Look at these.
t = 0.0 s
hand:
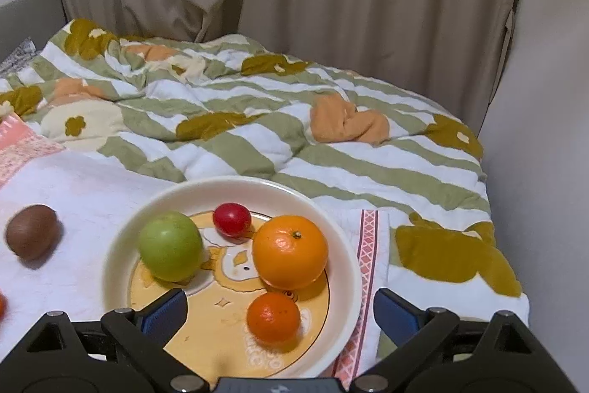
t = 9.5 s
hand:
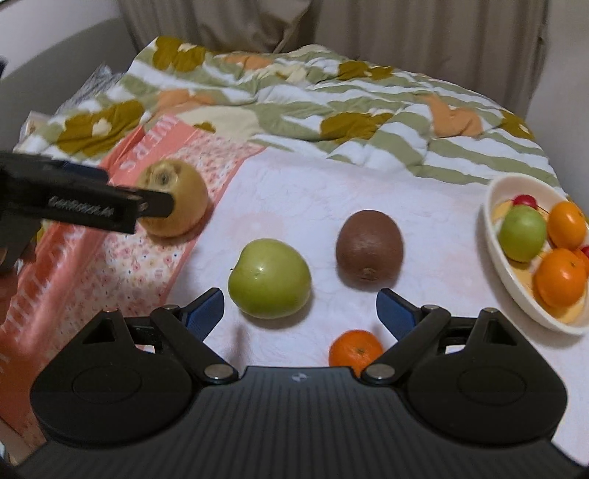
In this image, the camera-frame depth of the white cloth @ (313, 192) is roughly 271 mm.
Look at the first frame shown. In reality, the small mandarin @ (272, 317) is 36 mm wide.
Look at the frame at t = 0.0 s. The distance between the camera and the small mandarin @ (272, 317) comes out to 200 mm.
